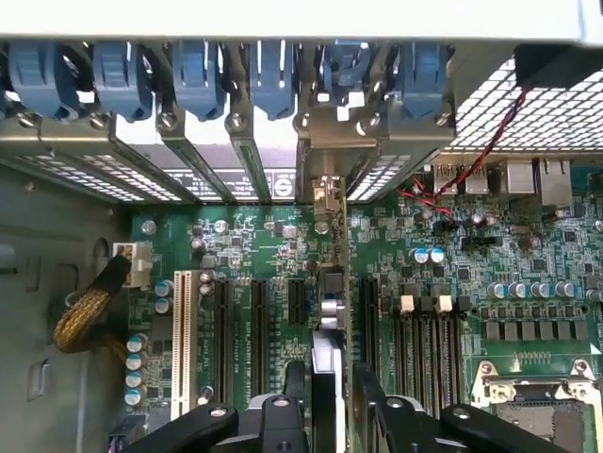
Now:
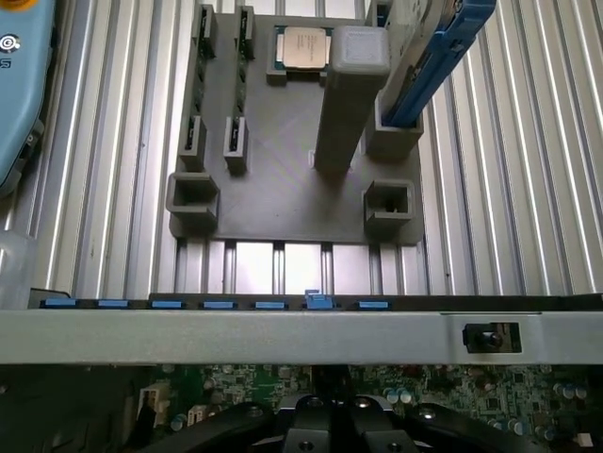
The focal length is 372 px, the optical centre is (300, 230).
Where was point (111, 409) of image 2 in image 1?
[75, 258]
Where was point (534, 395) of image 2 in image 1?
[587, 256]
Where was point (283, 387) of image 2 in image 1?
[288, 249]
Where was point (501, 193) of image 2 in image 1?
hidden
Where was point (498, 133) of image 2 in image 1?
out of view
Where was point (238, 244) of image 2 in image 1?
hidden
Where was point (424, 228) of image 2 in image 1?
hidden
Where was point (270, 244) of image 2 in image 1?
hidden
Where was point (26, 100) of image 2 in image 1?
out of view
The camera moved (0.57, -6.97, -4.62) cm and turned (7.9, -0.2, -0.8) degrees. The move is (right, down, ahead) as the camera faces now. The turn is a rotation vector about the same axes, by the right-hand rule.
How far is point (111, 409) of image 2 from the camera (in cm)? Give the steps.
Same point in image 1: (75, 258)
Lens distortion: small
Without the rotation = (75, 258) rotated by (-7.9, 0.2, 0.8) degrees = (72, 307)
Shift in y = 307 - 409 = -102 px
Pixels from centre = 307 - 230 = 77 px
Depth = (focal length · move down - pixels from centre · move ahead) / shift = (372 · (-6.97) - 77 · (-4.62)) / (-102) = (-2592.84 - (-355.74)) / (-102) = -2237.1 / (-102) = 21.9 cm
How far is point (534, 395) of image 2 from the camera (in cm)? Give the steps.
Same point in image 1: (587, 256)
Lens distortion: small
Without the rotation = (587, 256) rotated by (-7.9, 0.2, 0.8) degrees = (594, 313)
Shift in y = 313 - 395 = -82 px
Pixels from centre = 313 - 230 = 83 px
Depth = (focal length · move down - pixels from centre · move ahead) / shift = (372 · (-6.97) - 83 · (-4.62)) / (-82) = (-2592.84 - (-383.46)) / (-82) = -2209.38 / (-82) = 26.9 cm
